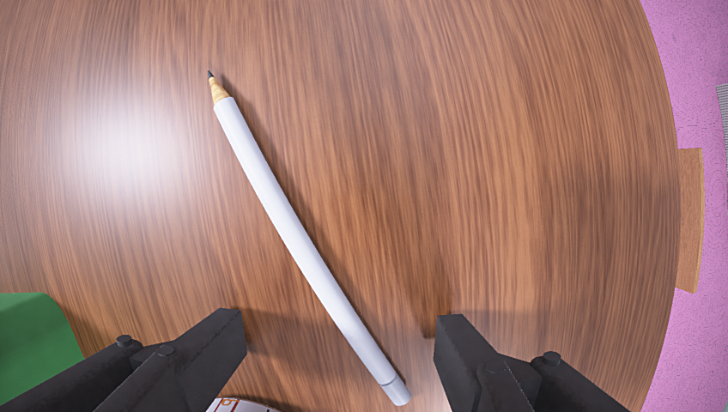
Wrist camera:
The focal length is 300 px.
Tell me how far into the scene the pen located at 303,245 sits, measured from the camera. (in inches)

3.4 in

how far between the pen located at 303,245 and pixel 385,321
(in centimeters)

3.8 cm

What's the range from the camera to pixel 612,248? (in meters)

0.095 m

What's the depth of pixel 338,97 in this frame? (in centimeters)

9.0 cm

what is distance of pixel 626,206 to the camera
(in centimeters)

9.4 cm

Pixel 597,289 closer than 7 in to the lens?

Yes

